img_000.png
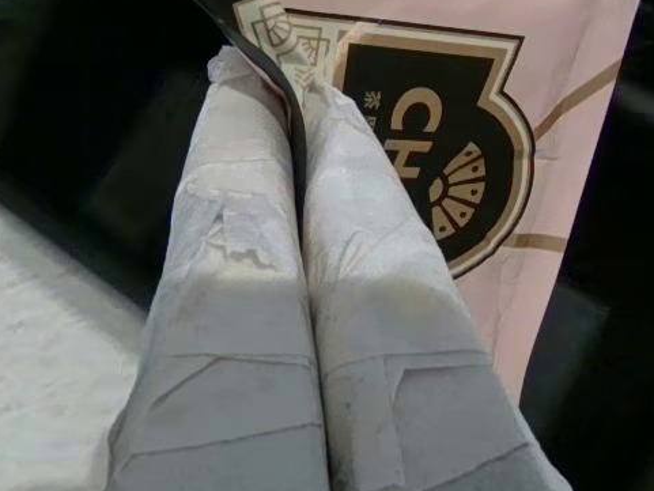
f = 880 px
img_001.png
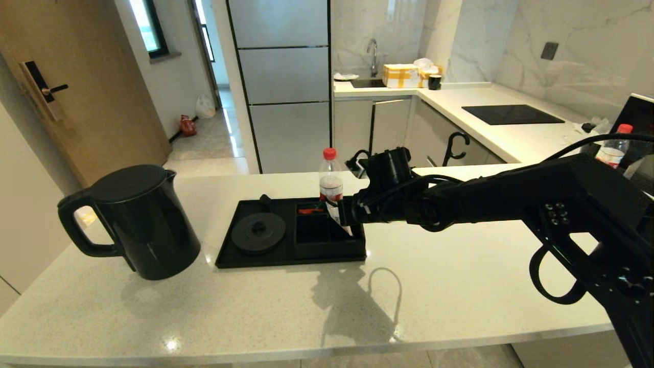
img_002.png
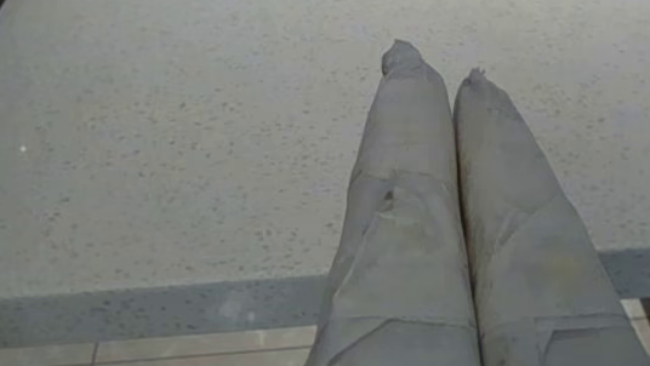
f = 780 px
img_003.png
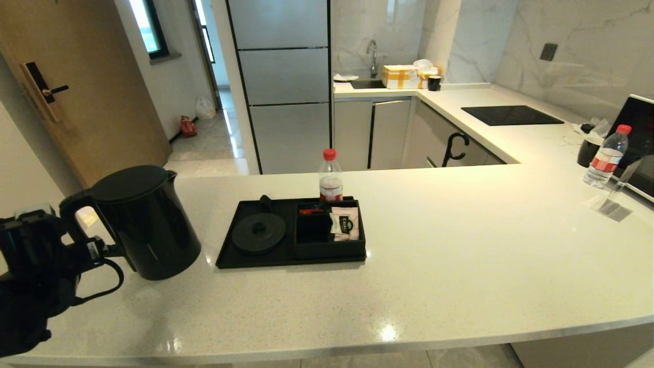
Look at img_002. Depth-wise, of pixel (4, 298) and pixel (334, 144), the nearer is pixel (4, 298).
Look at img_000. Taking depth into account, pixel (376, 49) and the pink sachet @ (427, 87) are 9 mm apart.
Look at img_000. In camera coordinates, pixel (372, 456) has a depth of 78 mm.
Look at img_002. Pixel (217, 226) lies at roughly 394 mm from the camera.
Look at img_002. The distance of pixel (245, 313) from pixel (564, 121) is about 204 mm.
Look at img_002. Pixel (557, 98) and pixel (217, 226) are 208 mm apart.
